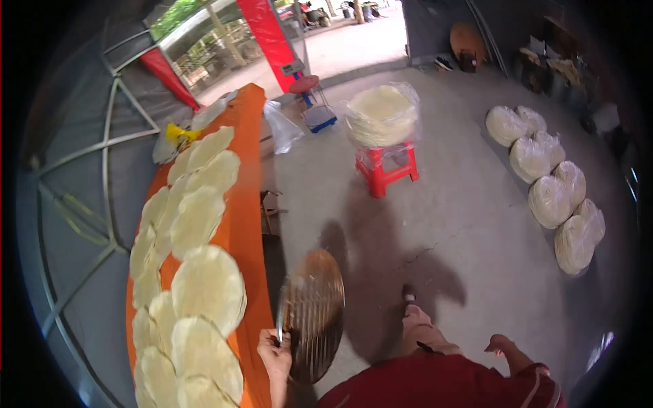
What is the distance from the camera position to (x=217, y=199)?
797 millimetres

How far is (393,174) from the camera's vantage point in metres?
1.351

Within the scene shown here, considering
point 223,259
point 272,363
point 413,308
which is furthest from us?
point 413,308

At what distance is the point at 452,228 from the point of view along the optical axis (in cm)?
117.4

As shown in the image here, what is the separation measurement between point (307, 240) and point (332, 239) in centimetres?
19.6

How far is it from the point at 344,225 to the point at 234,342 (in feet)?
3.337

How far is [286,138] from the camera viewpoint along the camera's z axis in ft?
6.245

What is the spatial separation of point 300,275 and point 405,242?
0.914 meters

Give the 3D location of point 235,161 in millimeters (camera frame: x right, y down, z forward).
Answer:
(-467, -202, 888)

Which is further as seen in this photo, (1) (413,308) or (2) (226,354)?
(1) (413,308)

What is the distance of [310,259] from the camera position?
0.509 m

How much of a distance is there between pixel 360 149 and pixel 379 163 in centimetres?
14.7

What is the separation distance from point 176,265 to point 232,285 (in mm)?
330

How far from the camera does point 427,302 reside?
3.235 feet

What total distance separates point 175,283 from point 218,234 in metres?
0.293

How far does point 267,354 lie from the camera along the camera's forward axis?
28.8 cm

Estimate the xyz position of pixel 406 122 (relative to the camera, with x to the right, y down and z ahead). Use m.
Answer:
(0.374, -0.425, 0.981)

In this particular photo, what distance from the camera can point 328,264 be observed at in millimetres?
591

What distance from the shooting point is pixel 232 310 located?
1.730ft

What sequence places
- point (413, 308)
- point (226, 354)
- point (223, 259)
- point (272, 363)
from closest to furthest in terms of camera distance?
point (272, 363)
point (226, 354)
point (223, 259)
point (413, 308)

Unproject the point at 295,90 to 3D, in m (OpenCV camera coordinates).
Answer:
(-0.350, -1.033, 1.662)

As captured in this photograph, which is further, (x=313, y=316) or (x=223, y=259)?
(x=223, y=259)
